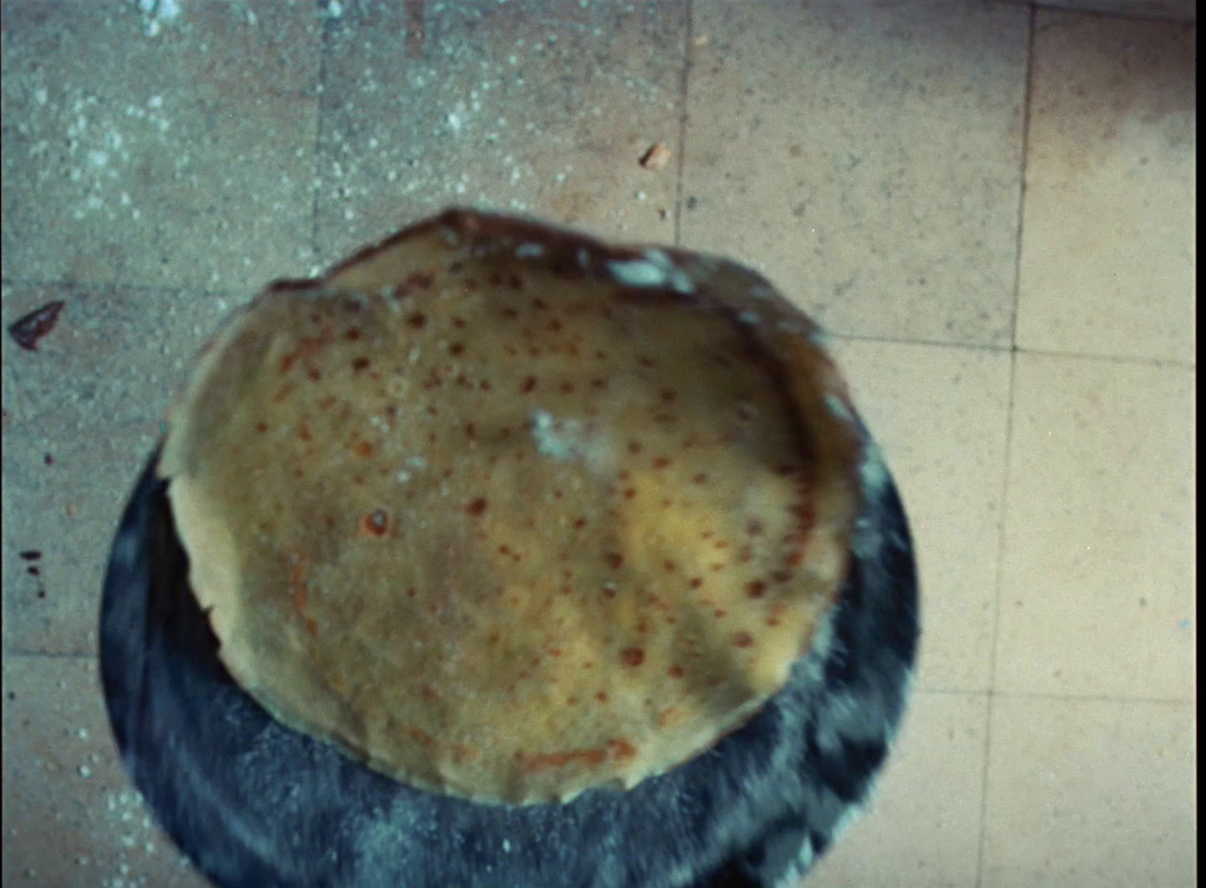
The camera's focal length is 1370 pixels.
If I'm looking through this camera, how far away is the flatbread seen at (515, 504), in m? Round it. 0.73 metres
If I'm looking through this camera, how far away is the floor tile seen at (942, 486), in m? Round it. 1.01 metres
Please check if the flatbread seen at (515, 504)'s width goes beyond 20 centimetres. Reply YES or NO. YES
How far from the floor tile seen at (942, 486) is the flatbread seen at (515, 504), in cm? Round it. 41 centimetres
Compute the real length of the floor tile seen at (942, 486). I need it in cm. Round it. 26 centimetres
